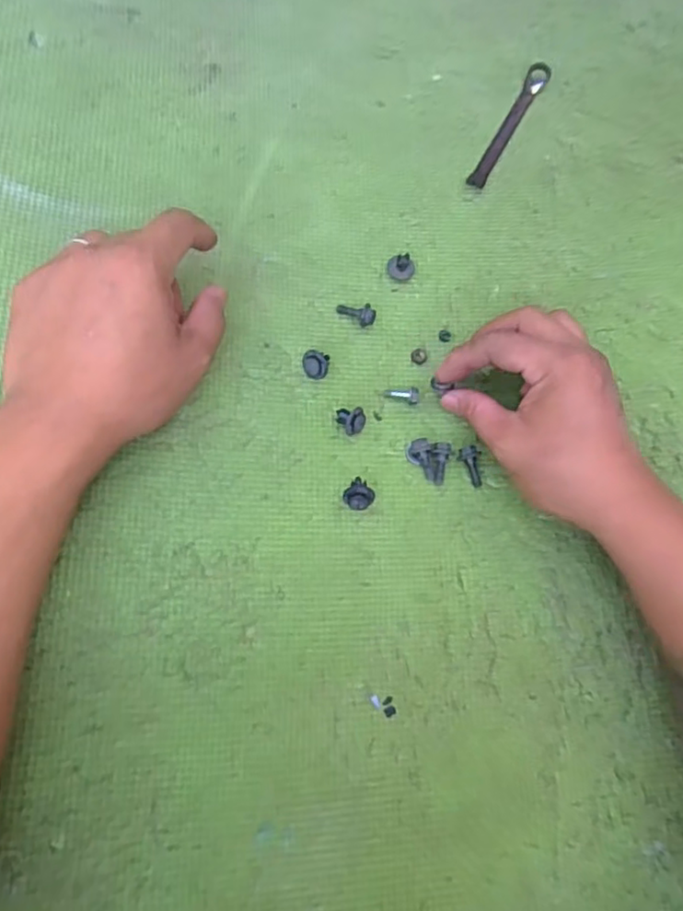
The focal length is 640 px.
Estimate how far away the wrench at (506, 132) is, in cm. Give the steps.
Edge pixels: (545, 63), (474, 189)
Actual size across the view ≈ 11.6 cm
Apparent size = sqrt((545 - 474)^2 + (189 - 63)^2) = 145 px
Depth = focal length * actual size / apparent size = 640 * 11.6 / 145 = 51.2 cm
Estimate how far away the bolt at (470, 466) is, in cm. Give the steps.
Edge pixels: (462, 447), (481, 486)
Actual size across the view ≈ 2.8 cm
Apparent size = sqrt((481 - 462)^2 + (486 - 447)^2) = 43 px
Depth = focal length * actual size / apparent size = 640 * 2.8 / 43 = 41.7 cm
